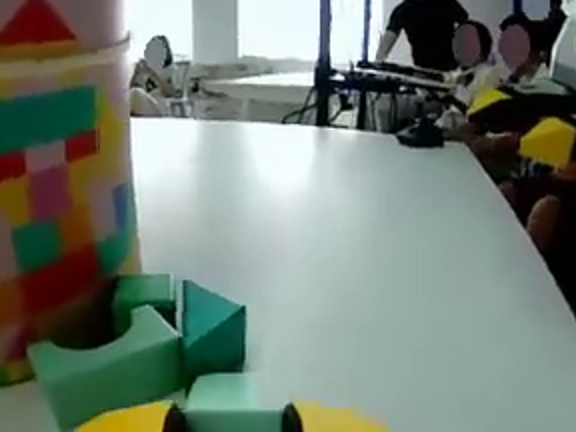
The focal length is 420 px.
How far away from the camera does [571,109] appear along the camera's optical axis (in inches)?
10.72

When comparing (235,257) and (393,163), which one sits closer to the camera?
(235,257)

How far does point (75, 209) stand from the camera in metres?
0.16

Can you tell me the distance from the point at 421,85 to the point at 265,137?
41.4cm

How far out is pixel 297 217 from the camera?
0.37 metres

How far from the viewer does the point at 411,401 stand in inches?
6.81

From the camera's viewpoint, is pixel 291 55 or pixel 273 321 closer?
pixel 273 321

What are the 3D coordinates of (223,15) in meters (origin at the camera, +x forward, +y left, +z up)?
(4.550, 0.703, 2.388)

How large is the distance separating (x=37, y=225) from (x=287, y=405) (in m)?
0.12

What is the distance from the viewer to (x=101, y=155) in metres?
0.17

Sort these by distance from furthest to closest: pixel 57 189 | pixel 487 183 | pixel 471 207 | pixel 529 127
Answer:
pixel 487 183
pixel 471 207
pixel 529 127
pixel 57 189

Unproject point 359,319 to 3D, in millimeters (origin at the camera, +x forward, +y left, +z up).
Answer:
(232, -41, -58)

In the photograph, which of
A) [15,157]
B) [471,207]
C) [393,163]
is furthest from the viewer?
[393,163]

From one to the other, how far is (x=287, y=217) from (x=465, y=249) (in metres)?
0.16

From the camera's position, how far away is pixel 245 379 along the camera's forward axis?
5.48 inches

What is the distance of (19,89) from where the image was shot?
0.13m

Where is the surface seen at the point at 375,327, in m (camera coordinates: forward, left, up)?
(0.226, -0.050, -0.061)

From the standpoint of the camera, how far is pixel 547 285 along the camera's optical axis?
27.2cm

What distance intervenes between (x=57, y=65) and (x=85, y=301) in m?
0.11

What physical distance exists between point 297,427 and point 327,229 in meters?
0.26

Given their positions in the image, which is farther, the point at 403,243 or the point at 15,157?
the point at 403,243

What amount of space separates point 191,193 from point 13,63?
302 millimetres

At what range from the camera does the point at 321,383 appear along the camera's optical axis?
18.3cm
